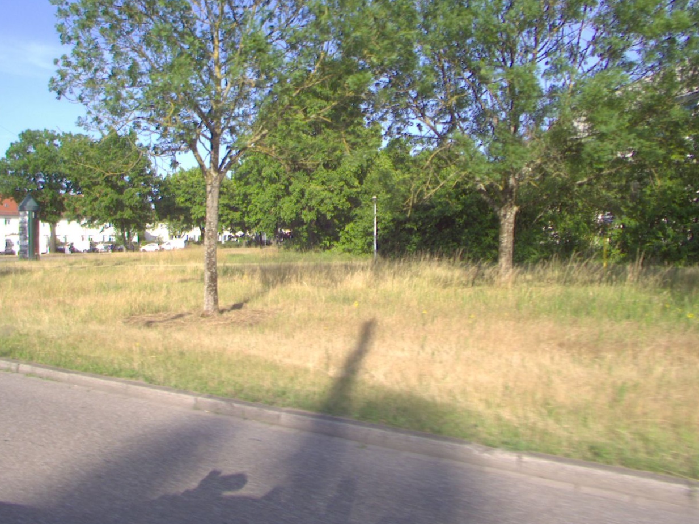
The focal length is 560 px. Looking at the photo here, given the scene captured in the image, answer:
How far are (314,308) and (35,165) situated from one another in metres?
57.1

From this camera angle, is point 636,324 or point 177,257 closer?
point 636,324

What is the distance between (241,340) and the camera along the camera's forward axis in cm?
906

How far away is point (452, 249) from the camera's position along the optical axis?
2987 centimetres

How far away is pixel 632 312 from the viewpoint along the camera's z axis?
35.0ft

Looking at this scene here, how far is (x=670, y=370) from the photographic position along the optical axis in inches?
285

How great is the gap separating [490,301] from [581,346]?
3.84 meters

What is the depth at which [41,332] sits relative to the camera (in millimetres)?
8699

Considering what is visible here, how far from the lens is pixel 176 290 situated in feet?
56.2

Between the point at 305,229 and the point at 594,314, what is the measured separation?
104 feet

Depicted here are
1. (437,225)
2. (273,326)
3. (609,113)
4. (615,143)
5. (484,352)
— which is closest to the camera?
(484,352)

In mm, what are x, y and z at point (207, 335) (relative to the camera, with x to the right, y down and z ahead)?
(-2472, 1222, 9472)

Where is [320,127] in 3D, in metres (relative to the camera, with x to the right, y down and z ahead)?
(-0.67, -2.93, 12.55)

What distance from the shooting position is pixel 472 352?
7981 mm

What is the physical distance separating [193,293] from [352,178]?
18936mm

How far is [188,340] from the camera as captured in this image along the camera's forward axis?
845cm

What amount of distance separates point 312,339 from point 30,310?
737cm

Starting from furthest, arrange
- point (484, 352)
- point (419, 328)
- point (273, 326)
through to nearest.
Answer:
1. point (273, 326)
2. point (419, 328)
3. point (484, 352)

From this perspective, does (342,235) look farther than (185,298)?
Yes

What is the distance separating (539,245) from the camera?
28.2m

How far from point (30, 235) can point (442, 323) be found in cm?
4027

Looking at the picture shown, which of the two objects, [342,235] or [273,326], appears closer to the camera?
[273,326]

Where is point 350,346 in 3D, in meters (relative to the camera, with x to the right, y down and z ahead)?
(-0.02, 1.25, 8.70)
